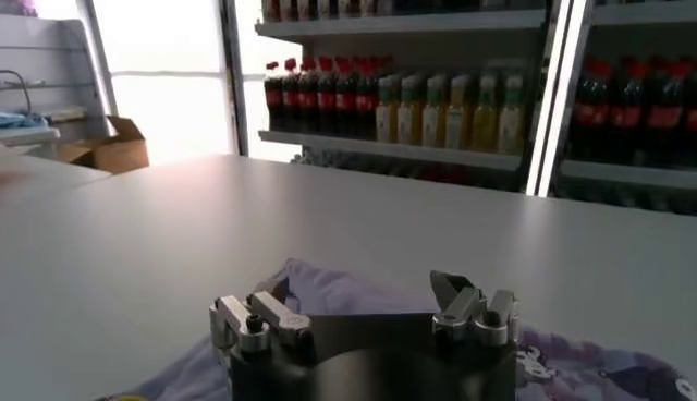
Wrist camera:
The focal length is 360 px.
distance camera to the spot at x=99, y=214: 49 cm
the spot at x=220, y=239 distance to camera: 42 cm
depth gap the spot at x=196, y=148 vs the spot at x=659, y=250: 210 cm
